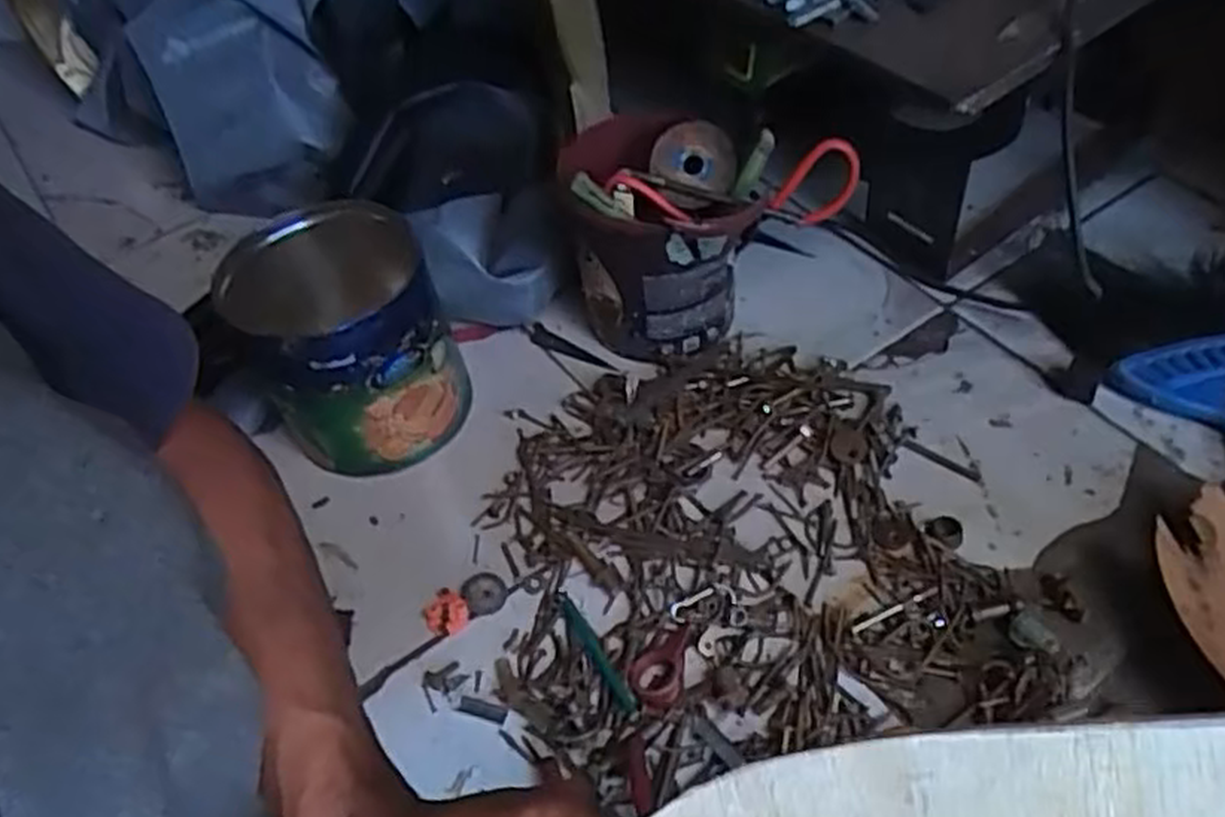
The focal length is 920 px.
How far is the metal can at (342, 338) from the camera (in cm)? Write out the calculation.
Endpoints: (281, 219), (423, 460)
Physical span ~ 21.6 cm
Span in pixels = sqrt((423 - 281)**2 + (460 - 219)**2) = 280 px
Depth = focal length * physical span / span in pixels = 920 * 21.6 / 280 = 71.0 cm
